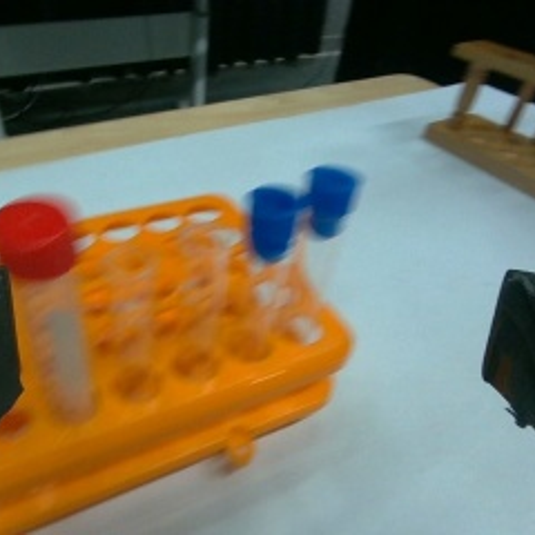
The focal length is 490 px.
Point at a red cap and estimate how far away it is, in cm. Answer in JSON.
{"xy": [32, 237], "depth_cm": 10.9}
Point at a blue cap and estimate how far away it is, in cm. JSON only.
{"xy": [275, 203], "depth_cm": 14.1}
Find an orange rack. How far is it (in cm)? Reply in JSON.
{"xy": [52, 464], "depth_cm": 15.2}
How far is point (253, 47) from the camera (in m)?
2.38
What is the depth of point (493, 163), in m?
0.40
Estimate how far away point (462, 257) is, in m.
0.32
